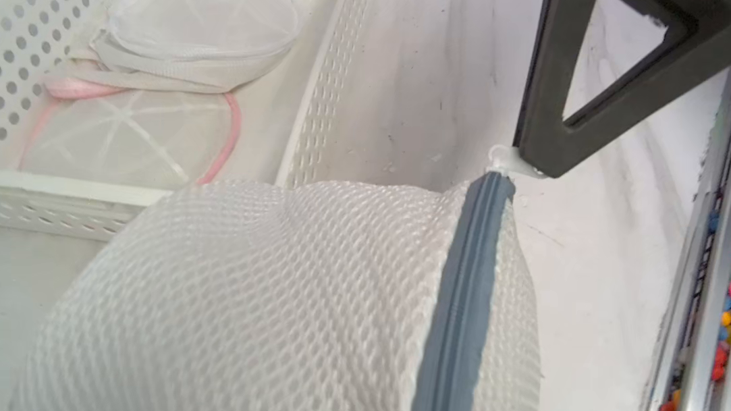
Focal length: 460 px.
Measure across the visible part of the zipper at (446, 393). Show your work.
Actual span: about 1.1 cm
Edge pixels: (416, 389), (473, 398)
Apparent span = sqrt((473 - 416)^2 + (398 - 389)^2) = 58 px
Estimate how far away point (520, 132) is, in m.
0.152
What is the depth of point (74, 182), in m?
0.240
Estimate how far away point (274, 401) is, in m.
0.104
